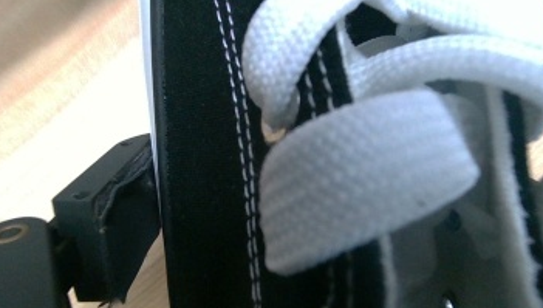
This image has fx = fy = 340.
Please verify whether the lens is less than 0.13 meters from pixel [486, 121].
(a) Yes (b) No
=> (a)
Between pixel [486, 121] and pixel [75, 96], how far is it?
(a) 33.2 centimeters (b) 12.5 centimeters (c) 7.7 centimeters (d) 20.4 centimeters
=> (b)
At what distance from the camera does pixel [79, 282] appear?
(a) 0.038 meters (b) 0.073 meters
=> (b)
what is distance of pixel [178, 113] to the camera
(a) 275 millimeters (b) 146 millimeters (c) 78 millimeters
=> (c)
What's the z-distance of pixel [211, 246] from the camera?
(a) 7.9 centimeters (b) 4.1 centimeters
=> (a)
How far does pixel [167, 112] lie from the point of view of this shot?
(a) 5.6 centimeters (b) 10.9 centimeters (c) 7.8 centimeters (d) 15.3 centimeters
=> (c)
